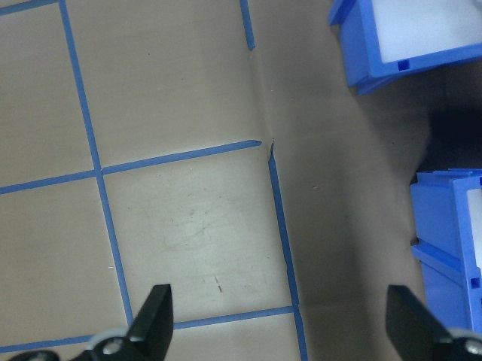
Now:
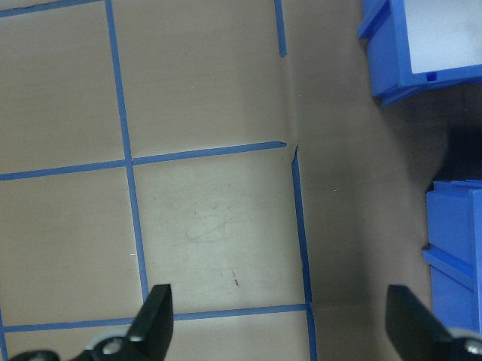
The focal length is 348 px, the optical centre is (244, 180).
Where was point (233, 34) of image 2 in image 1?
[197, 29]
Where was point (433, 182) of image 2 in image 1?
[416, 173]
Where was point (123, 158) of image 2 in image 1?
[92, 168]
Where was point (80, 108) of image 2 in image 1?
[42, 119]
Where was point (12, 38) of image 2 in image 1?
out of view
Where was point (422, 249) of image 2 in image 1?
[411, 244]
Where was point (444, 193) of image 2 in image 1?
[428, 184]
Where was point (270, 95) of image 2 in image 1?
[241, 91]
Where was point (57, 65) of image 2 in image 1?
[15, 75]
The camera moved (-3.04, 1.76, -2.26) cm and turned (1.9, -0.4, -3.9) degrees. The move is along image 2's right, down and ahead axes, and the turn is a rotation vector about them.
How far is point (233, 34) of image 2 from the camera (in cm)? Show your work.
Match in image 1: (197, 29)
Lens distortion: small
With the camera's turn undone = (197, 29) rotated by (-1.9, 0.4, 3.9) degrees = (210, 40)
Shift in x = 210 - 233 = -23 px
Pixels from centre = 210 - 244 = -34 px
Depth = (focal length · move right - pixels from centre · move ahead) / shift = (348 · (-3.04) - (-34) · (-2.26)) / (-23) = (-1057.92 - 76.84) / (-23) = -1134.76 / (-23) = 49.3 cm
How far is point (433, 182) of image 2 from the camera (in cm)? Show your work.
Match in image 1: (416, 173)
Lens distortion: small
With the camera's turn undone = (416, 173) rotated by (-1.9, 0.4, 3.9) degrees = (419, 196)
Shift in x = 419 - 433 = -14 px
Pixels from centre = 419 - 244 = 175 px
Depth = (focal length · move right - pixels from centre · move ahead) / shift = (348 · (-3.04) - 175 · (-2.26)) / (-14) = (-1057.92 - (-395.5)) / (-14) = -662.42 / (-14) = 47.3 cm
